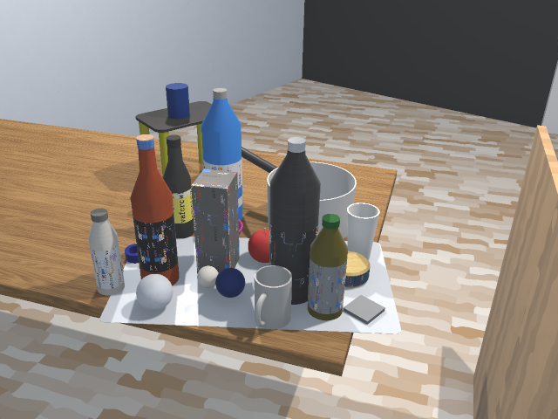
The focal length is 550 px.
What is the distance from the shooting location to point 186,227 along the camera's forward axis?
48.09 inches

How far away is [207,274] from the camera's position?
104.9 centimetres

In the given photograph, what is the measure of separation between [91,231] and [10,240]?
1.125 feet

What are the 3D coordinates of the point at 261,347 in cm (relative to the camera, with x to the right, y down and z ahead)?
(-3.1, 23.6, 94.0)

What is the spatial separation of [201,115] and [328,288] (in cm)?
66.2

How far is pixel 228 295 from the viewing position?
1.024 metres

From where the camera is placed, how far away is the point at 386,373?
1.851 m

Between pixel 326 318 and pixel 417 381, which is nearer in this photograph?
pixel 326 318

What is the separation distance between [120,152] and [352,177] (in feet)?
2.524

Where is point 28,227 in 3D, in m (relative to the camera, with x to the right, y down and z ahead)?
(-0.586, 0.042, 1.265)

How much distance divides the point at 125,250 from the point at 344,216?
477mm

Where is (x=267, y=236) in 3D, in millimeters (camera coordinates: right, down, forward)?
(-24, 56, 1122)

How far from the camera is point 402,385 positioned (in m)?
1.806

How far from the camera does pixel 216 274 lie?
105.9 cm

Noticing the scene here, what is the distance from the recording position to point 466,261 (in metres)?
2.443

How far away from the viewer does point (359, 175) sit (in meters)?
1.534

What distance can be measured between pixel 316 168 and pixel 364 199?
0.168m

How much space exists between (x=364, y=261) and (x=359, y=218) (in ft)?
0.281

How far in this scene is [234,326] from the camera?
97.6cm
